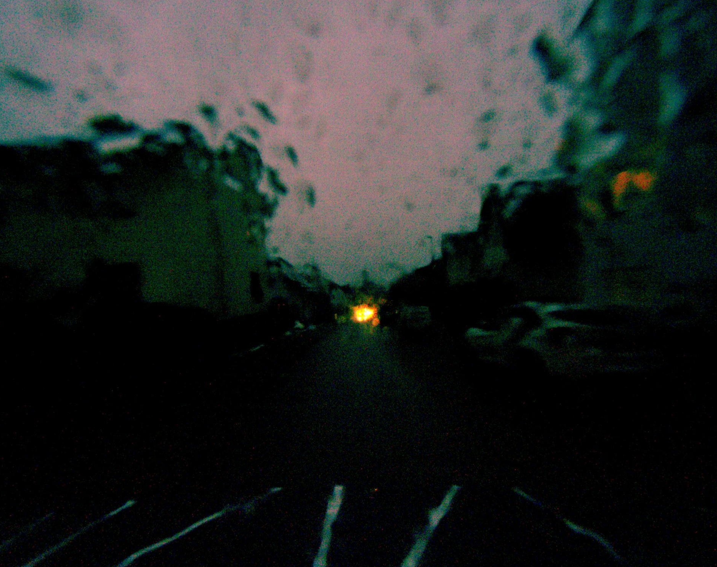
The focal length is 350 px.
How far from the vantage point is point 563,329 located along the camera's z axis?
5.34m

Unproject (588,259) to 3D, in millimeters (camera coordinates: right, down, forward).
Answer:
(6676, -639, 10637)

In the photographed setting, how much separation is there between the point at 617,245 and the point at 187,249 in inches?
489

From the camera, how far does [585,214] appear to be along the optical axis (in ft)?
35.6

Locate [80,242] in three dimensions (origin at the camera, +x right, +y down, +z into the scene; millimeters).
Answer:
(-8624, -1259, 10297)

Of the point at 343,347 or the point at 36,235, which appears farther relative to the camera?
the point at 343,347

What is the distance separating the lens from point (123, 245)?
10.3m

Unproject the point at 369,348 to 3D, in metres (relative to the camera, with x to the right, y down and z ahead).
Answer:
(0.39, 2.93, 15.28)

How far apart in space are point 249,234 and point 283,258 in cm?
3437

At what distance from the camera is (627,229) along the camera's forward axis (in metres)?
9.30

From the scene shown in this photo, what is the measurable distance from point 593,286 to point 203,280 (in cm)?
1239

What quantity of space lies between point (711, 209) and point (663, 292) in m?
1.87

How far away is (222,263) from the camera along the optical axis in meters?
13.6

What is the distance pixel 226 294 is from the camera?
45.5ft

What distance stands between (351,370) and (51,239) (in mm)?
10126

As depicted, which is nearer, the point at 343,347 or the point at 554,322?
the point at 554,322

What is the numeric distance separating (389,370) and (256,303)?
33.7ft

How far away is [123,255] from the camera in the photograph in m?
10.3

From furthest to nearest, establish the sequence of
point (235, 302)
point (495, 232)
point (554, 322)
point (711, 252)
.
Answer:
1. point (495, 232)
2. point (235, 302)
3. point (711, 252)
4. point (554, 322)

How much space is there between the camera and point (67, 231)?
10310 mm

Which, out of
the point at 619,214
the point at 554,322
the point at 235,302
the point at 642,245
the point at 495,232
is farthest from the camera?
the point at 495,232

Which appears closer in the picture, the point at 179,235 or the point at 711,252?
the point at 711,252

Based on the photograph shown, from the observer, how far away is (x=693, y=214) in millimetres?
7641
